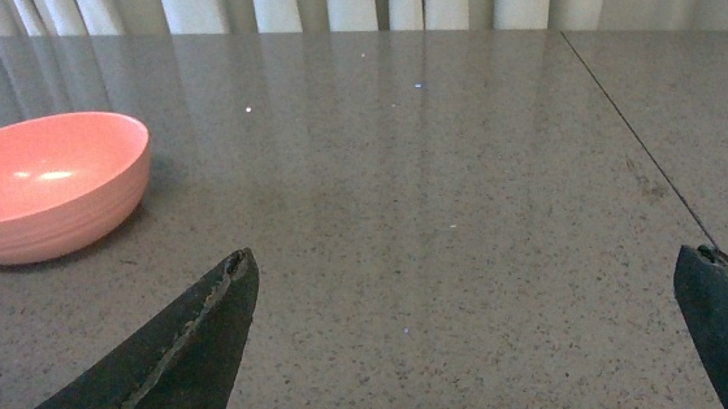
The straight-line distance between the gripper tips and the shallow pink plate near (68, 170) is 39.0 cm.
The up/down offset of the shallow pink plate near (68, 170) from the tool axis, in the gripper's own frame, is 14.2 cm down.
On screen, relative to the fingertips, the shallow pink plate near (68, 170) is higher.
